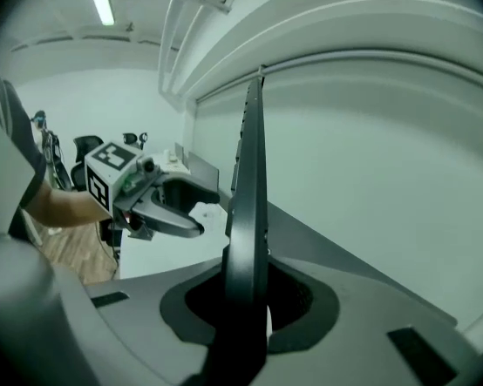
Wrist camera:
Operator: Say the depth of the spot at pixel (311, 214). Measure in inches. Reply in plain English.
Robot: In camera coordinates, the spot at pixel (311, 214) has a depth of 22.8 inches.
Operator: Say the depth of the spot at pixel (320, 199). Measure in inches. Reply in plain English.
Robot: In camera coordinates, the spot at pixel (320, 199) has a depth of 21.2 inches.
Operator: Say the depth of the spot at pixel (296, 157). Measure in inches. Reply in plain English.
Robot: In camera coordinates, the spot at pixel (296, 157) has a depth of 24.3 inches.
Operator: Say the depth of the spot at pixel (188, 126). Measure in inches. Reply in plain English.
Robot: In camera coordinates, the spot at pixel (188, 126) has a depth of 72.4 inches.
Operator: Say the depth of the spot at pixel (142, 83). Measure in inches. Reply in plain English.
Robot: In camera coordinates, the spot at pixel (142, 83) has a depth of 55.1 inches.
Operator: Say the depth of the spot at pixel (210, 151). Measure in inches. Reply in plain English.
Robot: In camera coordinates, the spot at pixel (210, 151) has a depth of 54.2 inches.
